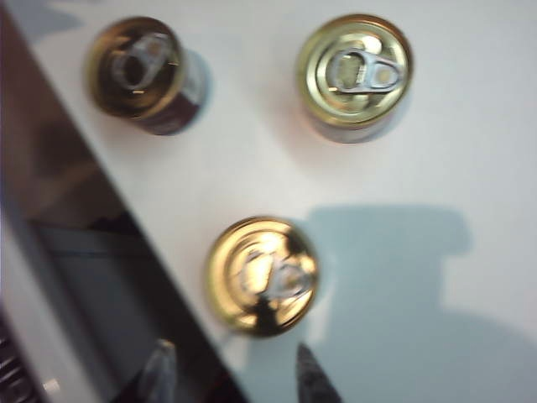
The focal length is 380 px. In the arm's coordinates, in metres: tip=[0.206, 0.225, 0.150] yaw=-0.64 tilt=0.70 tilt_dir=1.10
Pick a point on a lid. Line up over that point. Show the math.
Lid: pixel (262, 279)
Spot straight below the gripper: (281, 305)
Error right in the image ≈ -0.010 m
Error up in the image ≈ 0.011 m
Image right, in the arm's axes = (cos(yaw), sin(yaw)) = (cos(-0.64), sin(-0.64)) = (0.802, -0.597)
Image up, in the arm's axes = (-sin(yaw), cos(yaw)) = (0.597, 0.802)
Move = error right × image right + error up × image up = -0.010 × (0.802, -0.597) + 0.011 × (0.597, 0.802) = (-0.001, 0.015) m
Goal = tip + move = (0.206, 0.225) + (-0.001, 0.015) = (0.205, 0.240) m
Length of the move = √((-0.001)² + 0.015²) = 0.015 m
Lined up already (within 0.02 m)? 0.015 < 0.02, so yes
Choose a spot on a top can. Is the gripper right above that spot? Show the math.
Top can: pixel (355, 60)
Spot straight below the gripper: (281, 305)
Error right in the image ≈ 0.034 m
Error up in the image ≈ 0.116 m
Image right, in the arm's axes = (cos(yaw), sin(yaw)) = (cos(-0.64), sin(-0.64)) = (0.802, -0.597)
Image up, in the arm's axes = (-sin(yaw), cos(yaw)) = (0.597, 0.802)
Move = error right × image right + error up × image up = 0.034 × (0.802, -0.597) + 0.116 × (0.597, 0.802) = (0.097, 0.073) m
Goal = tip + move = (0.206, 0.225) + (0.097, 0.073) = (0.303, 0.298) m
Length of the move = √(0.097² + 0.073²) = 0.121 m
Lined up (within 0.02 m)? 0.121 ≥ 0.02, so no
